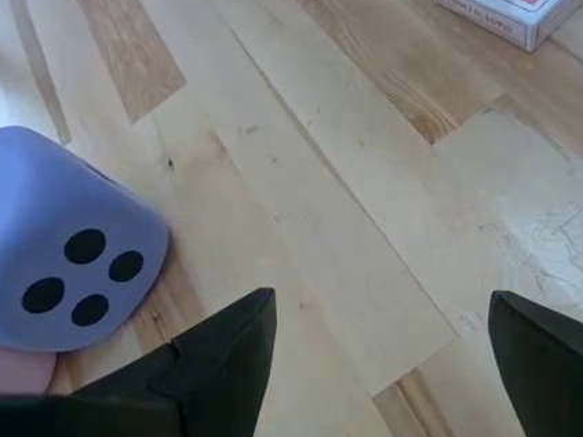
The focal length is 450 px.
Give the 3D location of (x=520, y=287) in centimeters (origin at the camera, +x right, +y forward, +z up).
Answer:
(9.2, 17.0, -2.8)

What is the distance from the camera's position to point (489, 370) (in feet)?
0.54

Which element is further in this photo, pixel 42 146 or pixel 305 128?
pixel 305 128

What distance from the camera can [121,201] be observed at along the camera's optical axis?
21.6cm

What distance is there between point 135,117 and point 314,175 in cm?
14.4

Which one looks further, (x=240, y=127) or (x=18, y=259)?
(x=240, y=127)

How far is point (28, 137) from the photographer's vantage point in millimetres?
212

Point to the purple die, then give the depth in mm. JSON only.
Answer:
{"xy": [32, 258], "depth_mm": 191}

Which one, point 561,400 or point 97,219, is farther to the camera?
point 97,219

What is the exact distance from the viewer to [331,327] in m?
0.20

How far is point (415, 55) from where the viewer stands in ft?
0.77

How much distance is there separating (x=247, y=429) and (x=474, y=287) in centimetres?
12.4

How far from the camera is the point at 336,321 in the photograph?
0.20 m

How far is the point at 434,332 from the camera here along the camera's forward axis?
0.581 ft

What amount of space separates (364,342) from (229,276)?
0.08m

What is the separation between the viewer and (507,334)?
0.09 meters

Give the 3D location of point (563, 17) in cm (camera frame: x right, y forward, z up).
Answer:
(13.2, 20.5, 9.8)

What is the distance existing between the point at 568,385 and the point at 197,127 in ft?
0.82
